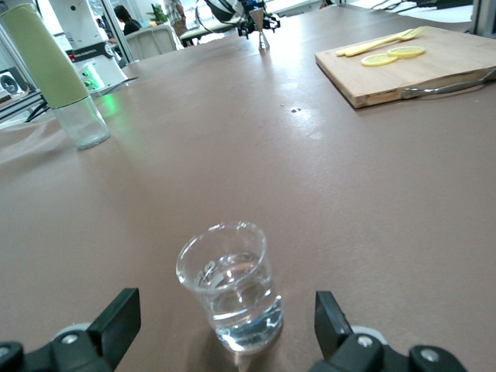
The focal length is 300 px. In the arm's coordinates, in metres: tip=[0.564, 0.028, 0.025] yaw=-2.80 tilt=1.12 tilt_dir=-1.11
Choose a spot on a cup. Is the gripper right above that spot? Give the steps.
Cup: pixel (222, 265)
Where the gripper would land: (245, 328)
Gap right in the image ≈ -0.005 m
Gap up in the image ≈ 0.021 m
Image right, in the arm's axes = (cos(yaw), sin(yaw)) = (cos(-2.80), sin(-2.80)) = (-0.942, -0.335)
Image up, in the arm's axes = (-sin(yaw), cos(yaw)) = (0.335, -0.942)
Move = gap right * image right + gap up * image up = -0.005 * (-0.942, -0.335) + 0.021 * (0.335, -0.942) = (0.012, -0.018) m
Goal = tip + move = (0.564, 0.028) + (0.012, -0.018) = (0.576, 0.010) m
Length of the move = sqrt(0.012^2 + (-0.018)^2) = 0.022 m
Lined up (within 0.02 m)? 0.022 >= 0.02, so no
